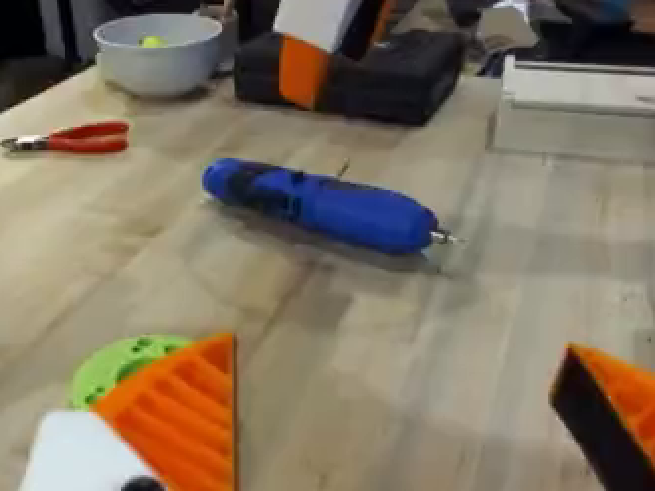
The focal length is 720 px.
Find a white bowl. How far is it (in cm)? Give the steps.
Location: (157, 52)
Edges: (96, 58), (221, 54)
Apparent size = √((221 - 96)² + (58 - 54)²) = 125 px
Physical size ≈ 14.6 cm
Distance from the camera = focal length × physical size / apparent size = 720 × 14.6 / 125 = 84.1 cm
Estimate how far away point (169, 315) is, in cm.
50.3
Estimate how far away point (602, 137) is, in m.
0.681
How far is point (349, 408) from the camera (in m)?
0.421
